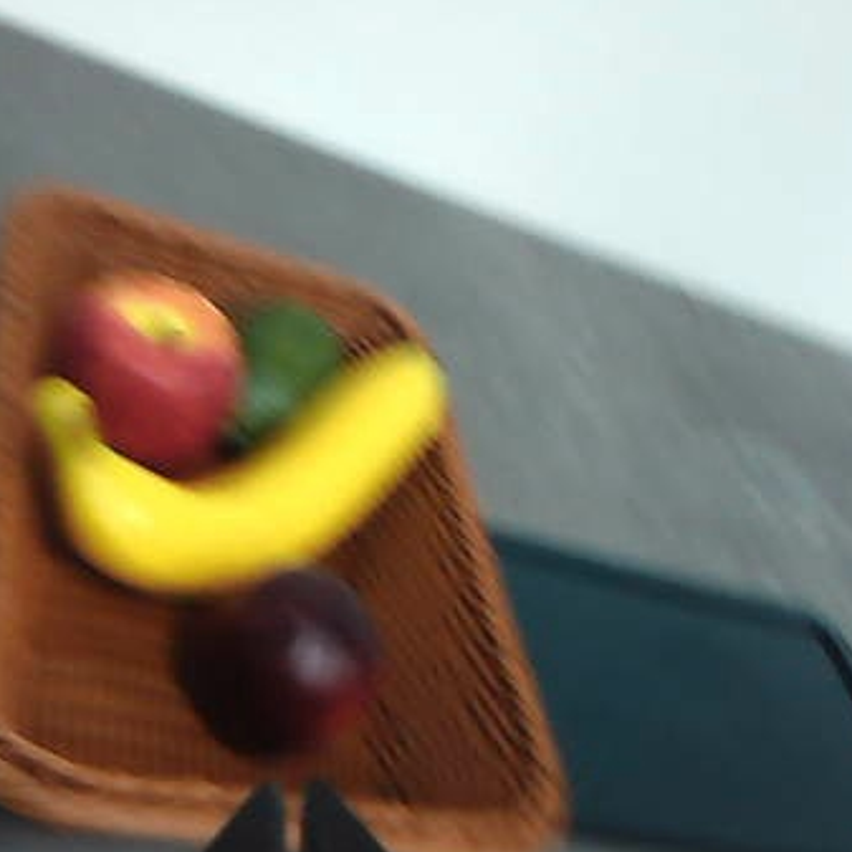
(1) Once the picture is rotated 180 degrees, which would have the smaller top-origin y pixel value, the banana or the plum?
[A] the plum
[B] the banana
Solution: A
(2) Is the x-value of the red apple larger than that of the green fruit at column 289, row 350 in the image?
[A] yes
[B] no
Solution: B
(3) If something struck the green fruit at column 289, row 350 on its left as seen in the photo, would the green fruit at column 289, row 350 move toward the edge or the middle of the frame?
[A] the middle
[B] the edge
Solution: A
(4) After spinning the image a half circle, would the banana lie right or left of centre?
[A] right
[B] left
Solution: A
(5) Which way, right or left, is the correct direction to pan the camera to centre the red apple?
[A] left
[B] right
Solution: A
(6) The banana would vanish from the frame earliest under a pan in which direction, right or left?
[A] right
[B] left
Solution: A
